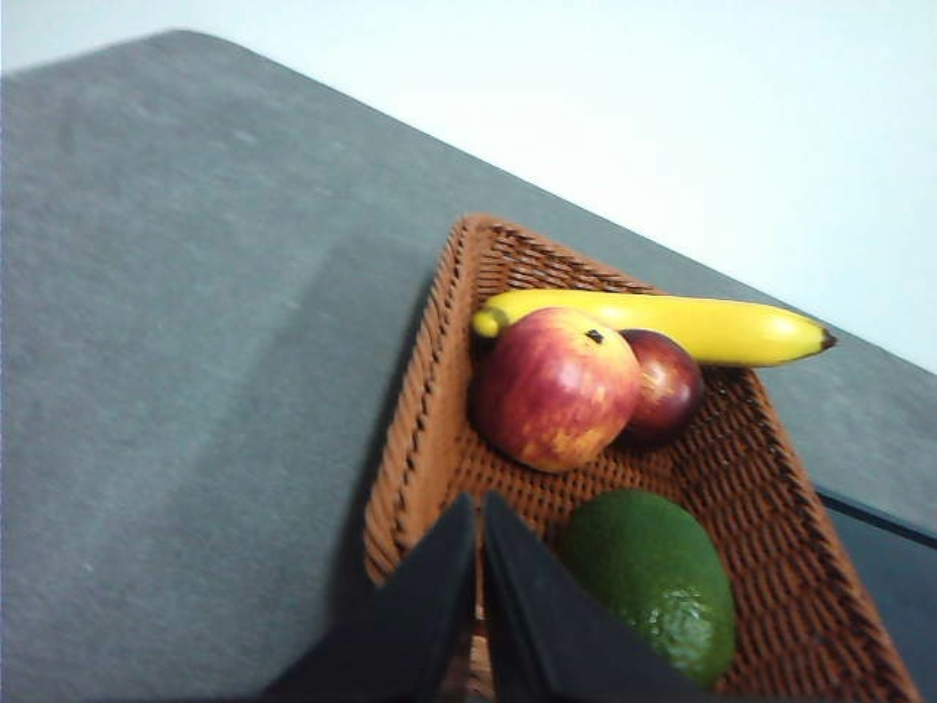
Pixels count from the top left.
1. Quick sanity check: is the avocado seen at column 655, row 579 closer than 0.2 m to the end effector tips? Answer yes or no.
Yes
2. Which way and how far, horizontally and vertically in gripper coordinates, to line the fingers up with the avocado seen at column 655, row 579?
Right 0.057 m, down 0.076 m
